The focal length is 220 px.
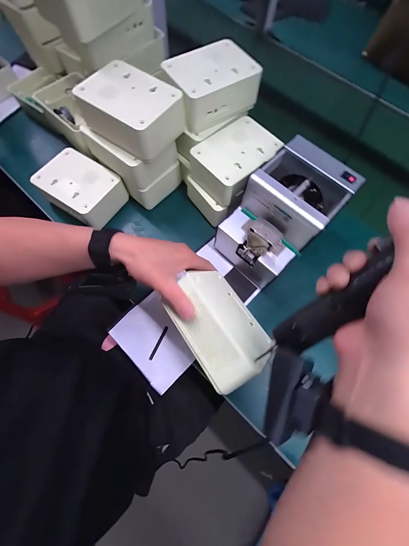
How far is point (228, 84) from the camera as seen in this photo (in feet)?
1.113

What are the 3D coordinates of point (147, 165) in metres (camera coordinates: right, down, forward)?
(-0.093, -0.176, 0.359)

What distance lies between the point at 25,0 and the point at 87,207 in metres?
0.385

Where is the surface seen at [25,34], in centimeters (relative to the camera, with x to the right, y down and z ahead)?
(-39.0, -51.8, 47.6)

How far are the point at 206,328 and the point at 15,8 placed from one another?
706 millimetres

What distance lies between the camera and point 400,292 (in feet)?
0.478

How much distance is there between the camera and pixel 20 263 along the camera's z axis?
0.917 ft

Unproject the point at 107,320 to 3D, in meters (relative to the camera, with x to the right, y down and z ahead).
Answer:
(-0.216, 0.105, 0.486)

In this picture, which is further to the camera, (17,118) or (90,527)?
(17,118)

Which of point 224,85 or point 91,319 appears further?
point 91,319

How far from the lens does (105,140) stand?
1.207 feet

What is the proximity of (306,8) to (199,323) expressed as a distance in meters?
1.344

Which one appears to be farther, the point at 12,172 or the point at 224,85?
the point at 12,172

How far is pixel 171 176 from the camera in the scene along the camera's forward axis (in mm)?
436

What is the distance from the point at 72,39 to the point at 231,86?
0.290 metres

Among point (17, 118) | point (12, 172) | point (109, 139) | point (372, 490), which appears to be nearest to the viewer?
point (372, 490)

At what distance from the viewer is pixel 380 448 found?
13.5 centimetres

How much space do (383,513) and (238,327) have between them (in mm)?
174

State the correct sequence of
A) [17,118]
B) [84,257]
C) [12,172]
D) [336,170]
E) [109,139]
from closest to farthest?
[84,257] → [336,170] → [109,139] → [12,172] → [17,118]

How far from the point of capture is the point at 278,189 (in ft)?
1.011

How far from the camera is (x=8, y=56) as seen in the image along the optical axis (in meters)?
0.564

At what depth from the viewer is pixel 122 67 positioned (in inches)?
13.52

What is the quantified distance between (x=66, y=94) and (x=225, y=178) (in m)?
0.372
